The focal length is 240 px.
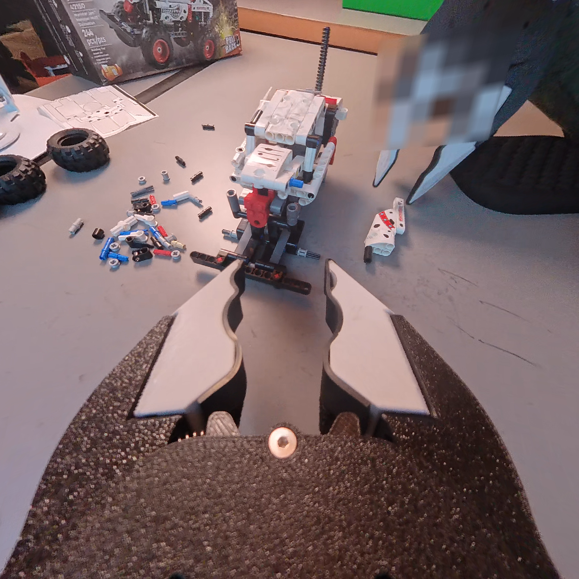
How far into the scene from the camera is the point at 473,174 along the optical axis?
268mm

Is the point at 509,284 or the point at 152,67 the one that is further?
the point at 152,67

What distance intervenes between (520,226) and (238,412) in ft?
1.050

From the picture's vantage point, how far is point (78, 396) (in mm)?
157

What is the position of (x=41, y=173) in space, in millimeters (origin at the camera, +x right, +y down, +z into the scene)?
(-257, -120, 251)

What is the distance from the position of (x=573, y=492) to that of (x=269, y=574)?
0.206 m

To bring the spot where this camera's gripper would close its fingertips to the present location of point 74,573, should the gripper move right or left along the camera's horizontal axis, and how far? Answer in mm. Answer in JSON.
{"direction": "left", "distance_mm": 32}

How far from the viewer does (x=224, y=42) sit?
0.445 meters

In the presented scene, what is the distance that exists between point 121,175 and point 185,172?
0.071 meters

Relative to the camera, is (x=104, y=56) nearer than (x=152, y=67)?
Yes

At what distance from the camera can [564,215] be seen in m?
0.260

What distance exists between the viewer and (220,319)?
0.092 m

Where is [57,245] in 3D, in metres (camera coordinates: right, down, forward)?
(-0.211, -0.040, 0.220)

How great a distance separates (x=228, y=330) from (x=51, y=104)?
475 millimetres

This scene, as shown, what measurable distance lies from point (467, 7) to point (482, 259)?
0.190 meters

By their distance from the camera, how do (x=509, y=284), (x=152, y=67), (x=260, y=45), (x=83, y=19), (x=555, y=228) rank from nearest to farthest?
(x=509, y=284)
(x=555, y=228)
(x=83, y=19)
(x=152, y=67)
(x=260, y=45)

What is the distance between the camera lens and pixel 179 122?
0.338 meters

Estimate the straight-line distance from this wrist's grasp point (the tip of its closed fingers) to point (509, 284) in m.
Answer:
0.201

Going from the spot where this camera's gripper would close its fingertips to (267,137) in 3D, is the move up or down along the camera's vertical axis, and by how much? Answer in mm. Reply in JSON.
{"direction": "up", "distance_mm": 98}

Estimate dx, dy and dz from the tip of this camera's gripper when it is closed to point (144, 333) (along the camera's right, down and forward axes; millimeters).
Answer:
(-108, 47, 28)

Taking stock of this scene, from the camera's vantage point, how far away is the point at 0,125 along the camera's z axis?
30.1cm

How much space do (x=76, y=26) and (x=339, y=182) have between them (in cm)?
42.1

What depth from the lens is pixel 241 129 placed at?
1.097ft

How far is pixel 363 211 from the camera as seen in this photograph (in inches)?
10.09

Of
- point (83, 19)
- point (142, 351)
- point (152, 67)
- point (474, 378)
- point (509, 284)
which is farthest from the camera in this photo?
point (152, 67)

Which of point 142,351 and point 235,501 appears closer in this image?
point 235,501

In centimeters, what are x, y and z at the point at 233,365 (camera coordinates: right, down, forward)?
(-1.7, 2.3, 7.4)
